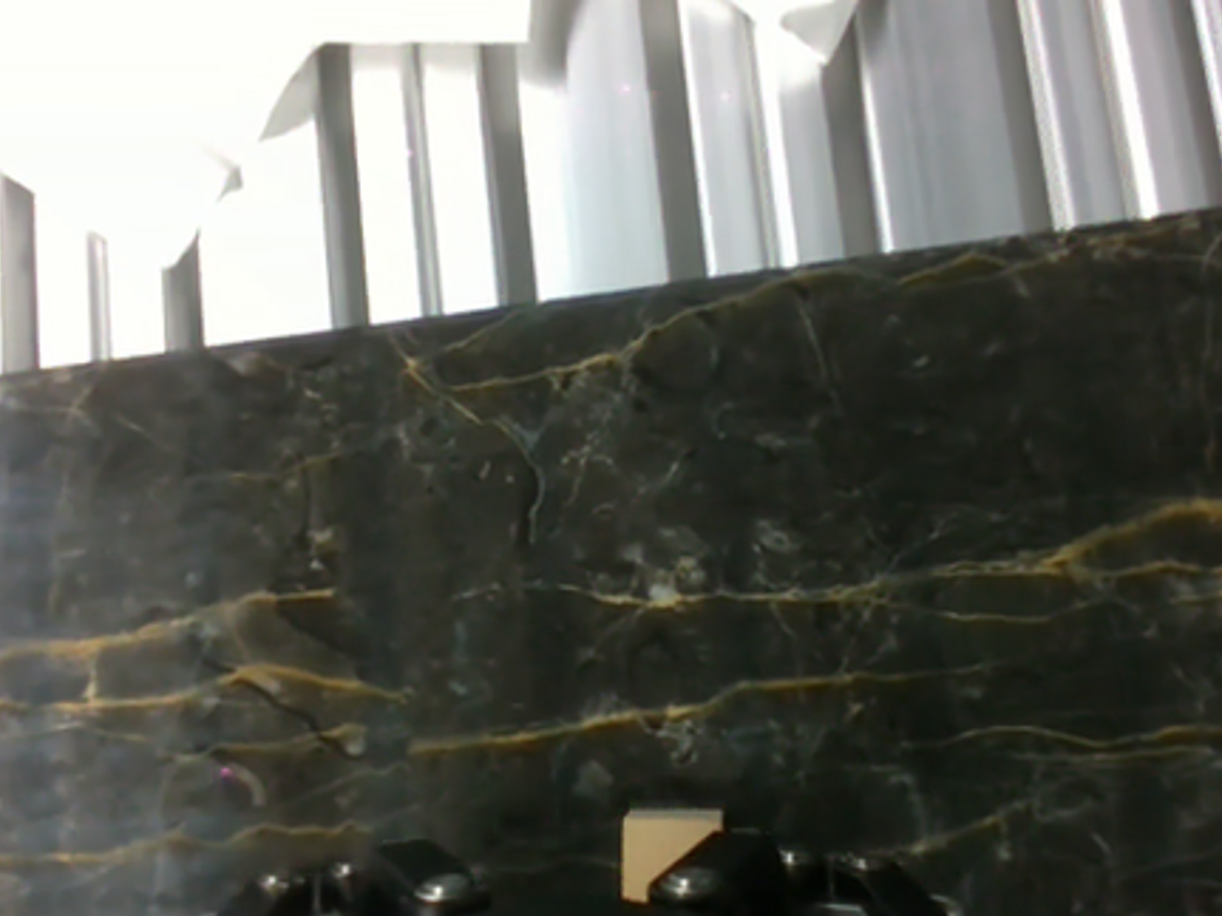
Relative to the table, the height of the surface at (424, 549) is 0.0 cm.
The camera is 27.8 cm above the table.
